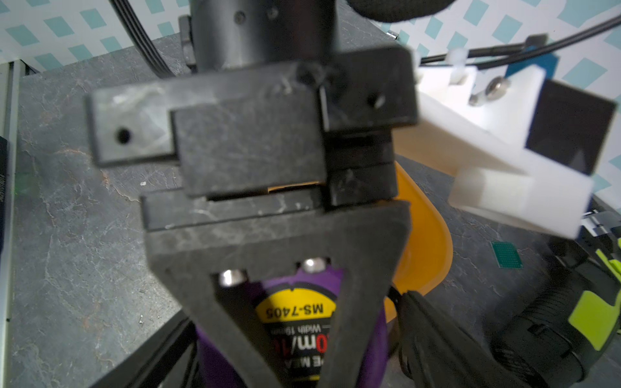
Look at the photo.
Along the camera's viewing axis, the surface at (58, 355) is 221 mm out.
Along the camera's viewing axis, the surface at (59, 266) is 261 mm out.
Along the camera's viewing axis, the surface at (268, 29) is 65 mm out.
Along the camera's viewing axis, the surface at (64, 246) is 272 mm out.
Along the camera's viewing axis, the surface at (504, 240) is 286 mm out.
